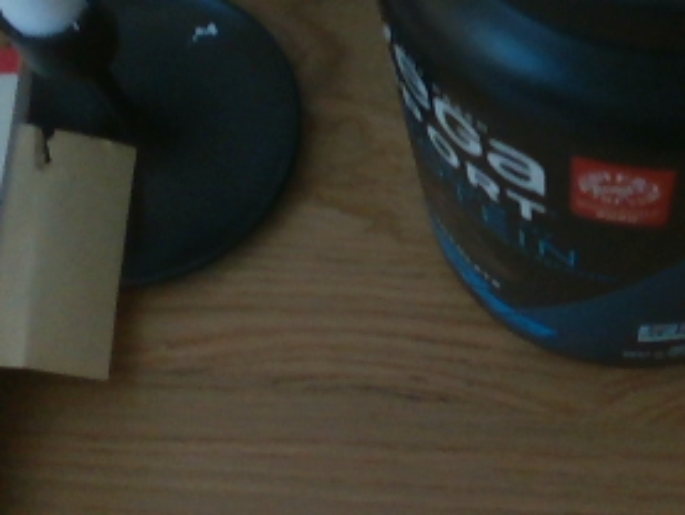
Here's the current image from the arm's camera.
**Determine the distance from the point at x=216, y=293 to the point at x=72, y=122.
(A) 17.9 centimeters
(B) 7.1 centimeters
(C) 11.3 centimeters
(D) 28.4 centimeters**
(B) 7.1 centimeters

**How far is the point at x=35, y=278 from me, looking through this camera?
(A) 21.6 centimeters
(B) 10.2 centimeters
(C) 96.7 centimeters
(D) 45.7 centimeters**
(D) 45.7 centimeters

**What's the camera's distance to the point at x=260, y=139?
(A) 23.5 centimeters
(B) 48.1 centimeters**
(B) 48.1 centimeters

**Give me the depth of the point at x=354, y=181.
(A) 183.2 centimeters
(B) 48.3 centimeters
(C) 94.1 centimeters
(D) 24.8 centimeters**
(B) 48.3 centimeters

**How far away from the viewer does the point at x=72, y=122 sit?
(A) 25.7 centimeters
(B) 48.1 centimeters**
(B) 48.1 centimeters

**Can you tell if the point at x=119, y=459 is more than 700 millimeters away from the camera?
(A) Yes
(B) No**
(B) No

